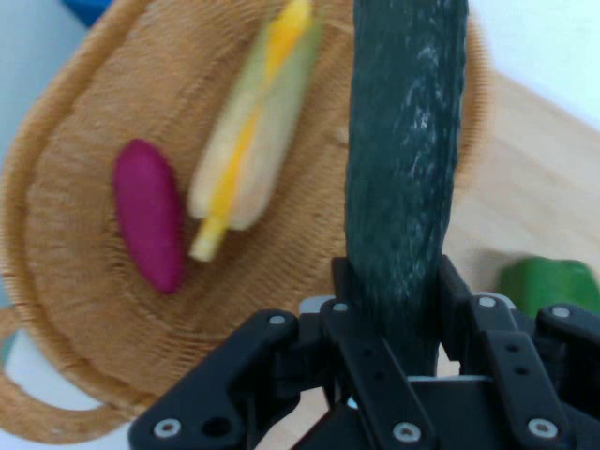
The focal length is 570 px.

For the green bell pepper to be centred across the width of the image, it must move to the left.
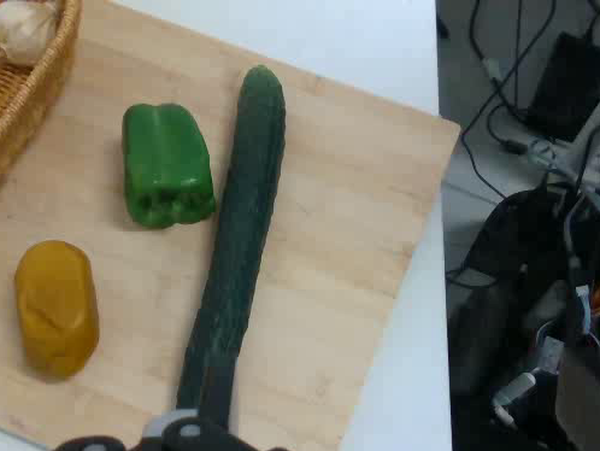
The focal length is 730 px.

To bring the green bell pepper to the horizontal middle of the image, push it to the right.
